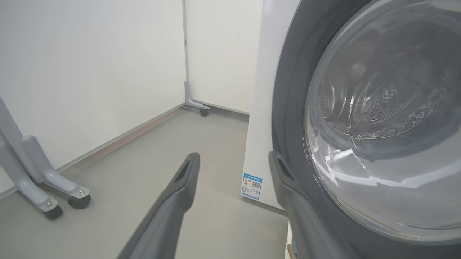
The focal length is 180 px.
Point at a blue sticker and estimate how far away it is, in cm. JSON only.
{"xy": [252, 185], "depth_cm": 56.5}
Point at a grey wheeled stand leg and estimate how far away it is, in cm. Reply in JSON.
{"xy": [47, 196], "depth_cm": 51.3}
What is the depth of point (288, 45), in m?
0.322
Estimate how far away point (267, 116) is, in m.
0.440
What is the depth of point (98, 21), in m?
0.584
